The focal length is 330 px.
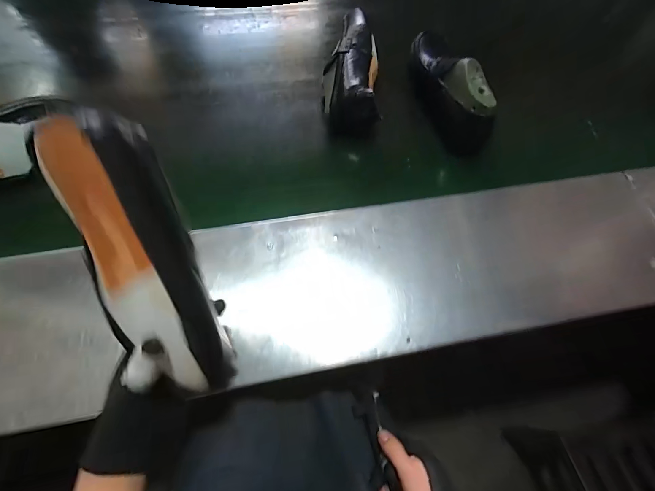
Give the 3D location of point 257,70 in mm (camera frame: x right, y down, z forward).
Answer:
(-145, -358, 681)

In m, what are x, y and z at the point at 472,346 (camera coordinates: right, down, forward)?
(0.494, 0.346, 1.117)

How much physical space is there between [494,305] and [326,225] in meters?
0.615

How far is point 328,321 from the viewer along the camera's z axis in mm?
469

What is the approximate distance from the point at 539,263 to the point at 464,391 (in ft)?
1.907

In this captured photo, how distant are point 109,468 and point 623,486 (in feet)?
3.599

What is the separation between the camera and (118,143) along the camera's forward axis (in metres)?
0.264

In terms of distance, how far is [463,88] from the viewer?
1.846ft

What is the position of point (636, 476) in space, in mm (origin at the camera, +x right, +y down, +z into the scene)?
(747, 561, 793)

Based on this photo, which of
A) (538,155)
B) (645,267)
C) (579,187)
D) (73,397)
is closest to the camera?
(73,397)

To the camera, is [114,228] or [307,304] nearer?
[114,228]

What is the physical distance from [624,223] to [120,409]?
797 millimetres

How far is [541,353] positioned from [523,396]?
14.9cm

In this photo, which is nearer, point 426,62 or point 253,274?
point 253,274

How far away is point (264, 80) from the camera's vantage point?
2.191ft

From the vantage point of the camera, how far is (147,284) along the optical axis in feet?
0.857

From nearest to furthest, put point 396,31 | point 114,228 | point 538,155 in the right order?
point 114,228 → point 538,155 → point 396,31

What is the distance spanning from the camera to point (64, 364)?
1.250 feet

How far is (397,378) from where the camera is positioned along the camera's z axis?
3.898ft

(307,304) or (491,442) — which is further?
(491,442)

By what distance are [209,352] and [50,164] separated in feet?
0.660

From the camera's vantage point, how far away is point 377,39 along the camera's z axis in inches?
53.60

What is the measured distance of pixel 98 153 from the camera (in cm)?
24.8
